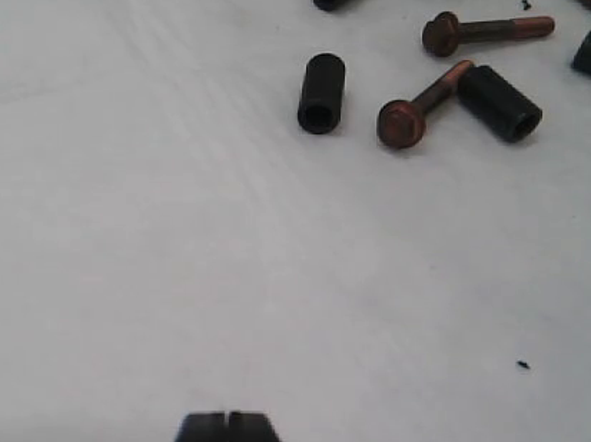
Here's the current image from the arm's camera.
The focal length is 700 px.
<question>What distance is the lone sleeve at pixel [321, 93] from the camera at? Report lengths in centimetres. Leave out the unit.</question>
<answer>28.7</answer>
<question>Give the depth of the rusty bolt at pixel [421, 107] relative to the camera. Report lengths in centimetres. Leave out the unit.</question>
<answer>29.9</answer>
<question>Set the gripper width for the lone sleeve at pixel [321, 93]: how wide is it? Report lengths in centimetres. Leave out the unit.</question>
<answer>1.7</answer>
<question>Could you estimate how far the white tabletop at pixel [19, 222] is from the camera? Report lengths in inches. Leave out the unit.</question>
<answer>9.9</answer>
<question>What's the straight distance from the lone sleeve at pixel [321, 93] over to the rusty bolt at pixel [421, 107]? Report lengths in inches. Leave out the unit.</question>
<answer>1.8</answer>
